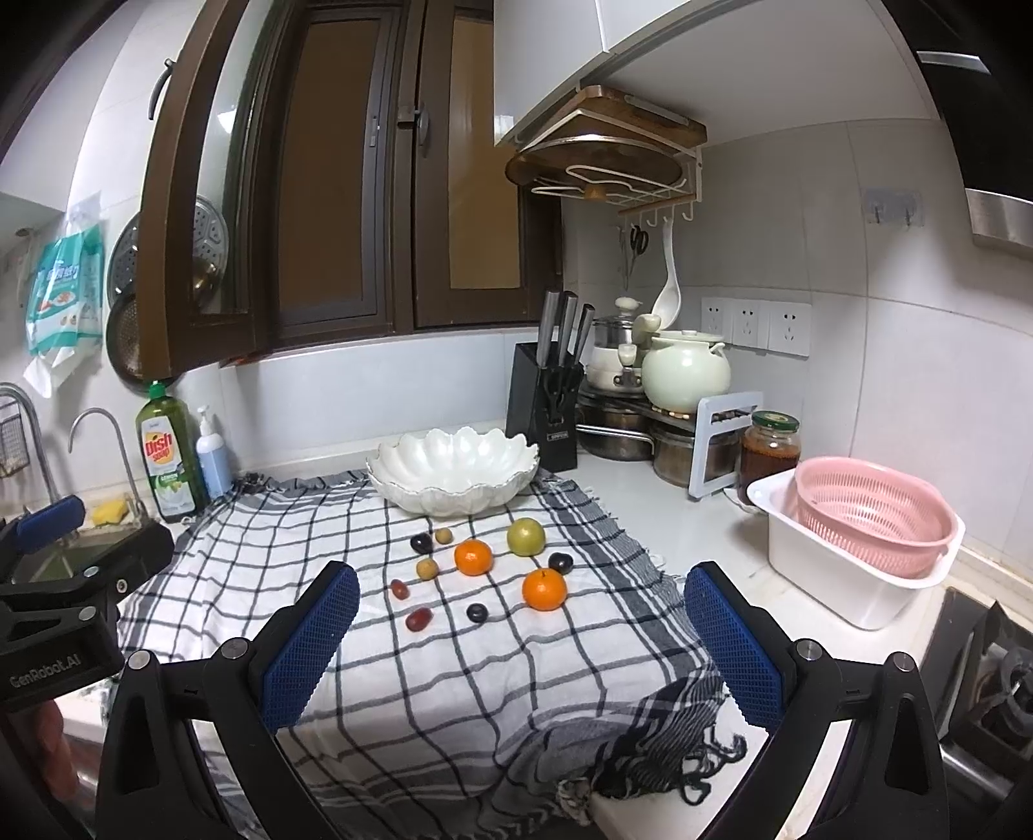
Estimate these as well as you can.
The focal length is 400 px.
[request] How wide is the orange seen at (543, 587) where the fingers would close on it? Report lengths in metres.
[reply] My estimate is 0.044 m.
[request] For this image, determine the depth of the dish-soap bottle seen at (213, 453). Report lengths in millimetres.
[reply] Approximately 563 mm.
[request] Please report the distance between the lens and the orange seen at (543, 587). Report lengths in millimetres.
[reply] Approximately 381 mm.
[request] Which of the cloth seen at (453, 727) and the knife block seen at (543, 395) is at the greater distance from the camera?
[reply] The knife block is the more distant one.
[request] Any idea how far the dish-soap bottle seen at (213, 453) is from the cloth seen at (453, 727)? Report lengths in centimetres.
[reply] About 62.1 cm, straight-line.
